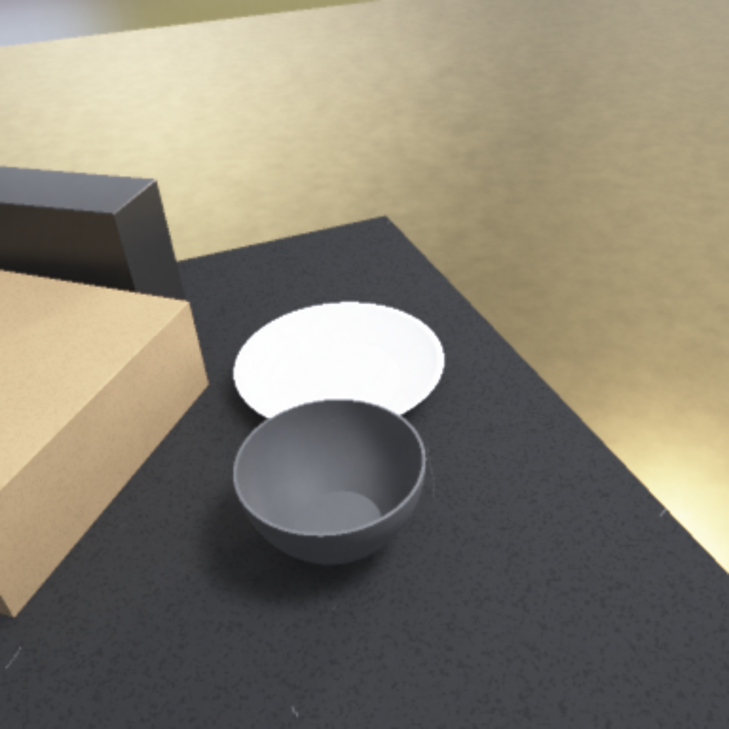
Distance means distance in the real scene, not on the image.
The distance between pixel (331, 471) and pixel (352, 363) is 11.8 centimeters.
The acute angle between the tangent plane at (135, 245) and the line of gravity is 0°.
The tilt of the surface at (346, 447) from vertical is 28°.
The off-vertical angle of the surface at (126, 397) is 0°.
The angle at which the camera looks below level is 37°.
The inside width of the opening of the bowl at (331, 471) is 9.5 centimeters.
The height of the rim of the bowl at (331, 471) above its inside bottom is 5.0 centimeters.
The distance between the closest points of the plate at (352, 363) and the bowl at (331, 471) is 2.2 centimeters.
